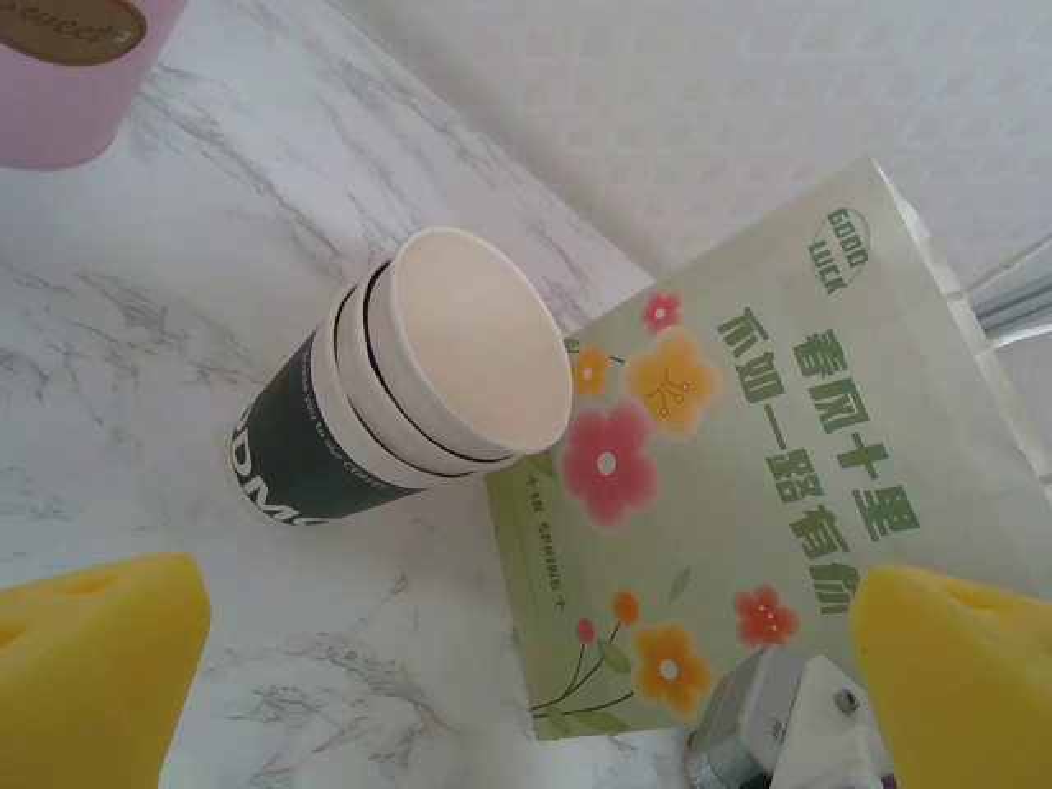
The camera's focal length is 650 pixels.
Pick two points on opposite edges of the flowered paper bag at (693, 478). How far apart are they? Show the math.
Physical span ~ 26.4 cm
Endpoints: (502, 554), (995, 361)
Span in pixels = sqrt((995 - 502)**2 + (554 - 361)**2) = 529 px
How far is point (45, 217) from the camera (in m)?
0.273
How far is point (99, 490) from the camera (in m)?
0.246
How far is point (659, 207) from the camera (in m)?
0.702
